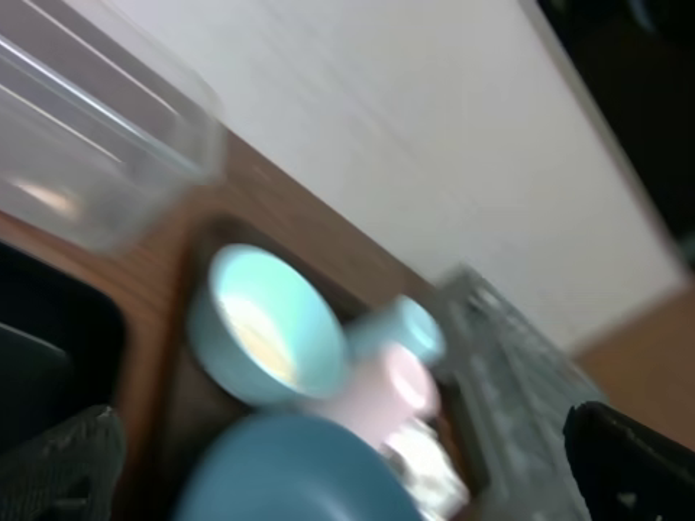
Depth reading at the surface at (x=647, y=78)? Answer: 0.661 m
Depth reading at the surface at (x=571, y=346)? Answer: 1.071 m
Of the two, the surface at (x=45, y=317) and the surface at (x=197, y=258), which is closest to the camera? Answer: the surface at (x=45, y=317)
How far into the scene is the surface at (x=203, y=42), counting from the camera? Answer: 0.518 m
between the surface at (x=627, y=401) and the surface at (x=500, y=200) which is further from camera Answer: the surface at (x=627, y=401)
